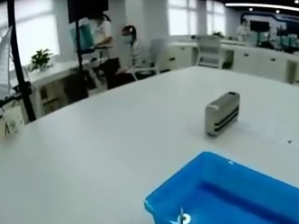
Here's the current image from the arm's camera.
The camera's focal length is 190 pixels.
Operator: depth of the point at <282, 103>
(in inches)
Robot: That's 20.2 inches.
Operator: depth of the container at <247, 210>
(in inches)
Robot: That's 7.8 inches.
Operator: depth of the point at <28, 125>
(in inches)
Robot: That's 22.6 inches.
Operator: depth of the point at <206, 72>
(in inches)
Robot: That's 37.3 inches.
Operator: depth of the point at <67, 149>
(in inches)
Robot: That's 15.6 inches.
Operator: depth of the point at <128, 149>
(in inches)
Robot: That's 14.7 inches.
